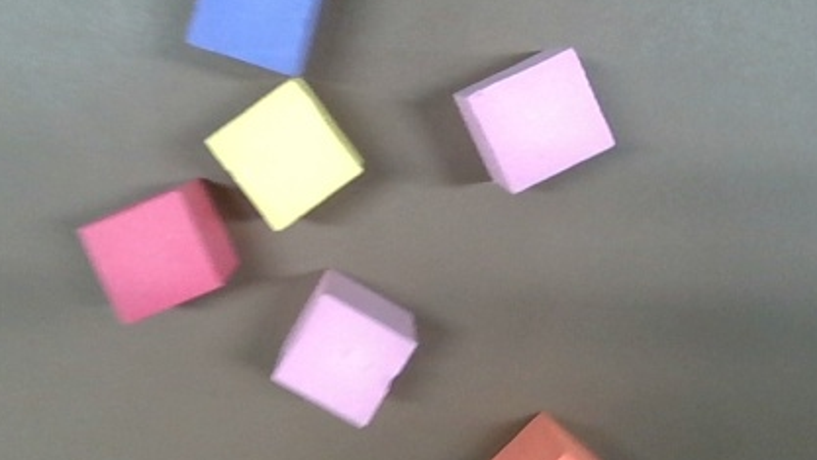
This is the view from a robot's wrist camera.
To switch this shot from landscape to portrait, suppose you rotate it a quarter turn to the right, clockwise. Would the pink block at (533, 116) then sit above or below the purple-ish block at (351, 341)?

Below.

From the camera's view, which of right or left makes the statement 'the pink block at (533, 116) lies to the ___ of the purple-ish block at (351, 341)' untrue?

Left.

